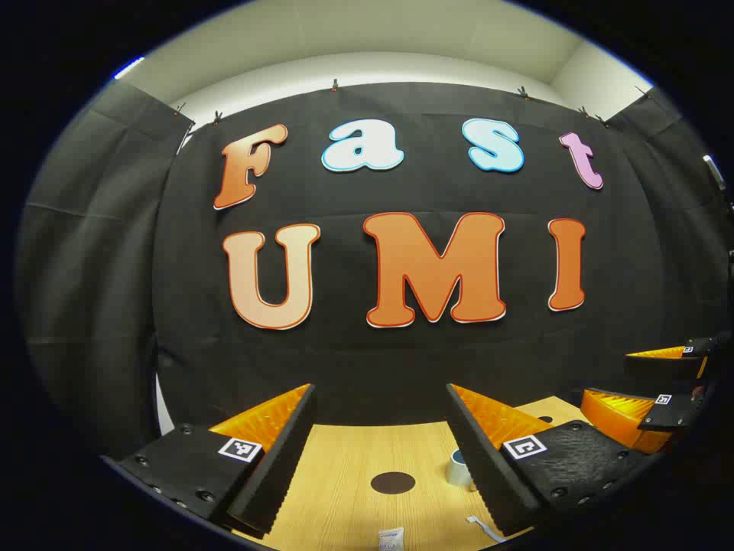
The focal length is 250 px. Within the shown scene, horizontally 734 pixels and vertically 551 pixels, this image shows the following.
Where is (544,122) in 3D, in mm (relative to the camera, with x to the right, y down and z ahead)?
(863, -876, 725)

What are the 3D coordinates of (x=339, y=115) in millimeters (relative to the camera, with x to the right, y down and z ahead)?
(-118, -729, 780)

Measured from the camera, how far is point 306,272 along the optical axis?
0.779 metres

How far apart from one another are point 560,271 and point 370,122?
0.974 metres

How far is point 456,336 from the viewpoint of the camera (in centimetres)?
75.9

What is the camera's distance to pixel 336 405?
2.524 feet

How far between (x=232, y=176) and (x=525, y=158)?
3.885ft

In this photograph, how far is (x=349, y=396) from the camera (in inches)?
30.28

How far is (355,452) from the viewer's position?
0.568 meters

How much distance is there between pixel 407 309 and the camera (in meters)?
0.752

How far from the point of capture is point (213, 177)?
809mm

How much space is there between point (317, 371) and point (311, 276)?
14.57 inches

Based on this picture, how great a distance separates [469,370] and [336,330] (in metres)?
0.497

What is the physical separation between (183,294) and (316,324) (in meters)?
0.593

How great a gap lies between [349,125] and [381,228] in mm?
506

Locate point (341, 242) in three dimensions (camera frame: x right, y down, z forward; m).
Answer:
(-0.082, -0.118, 0.773)

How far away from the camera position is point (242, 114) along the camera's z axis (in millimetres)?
819

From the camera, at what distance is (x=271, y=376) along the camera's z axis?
77.9cm
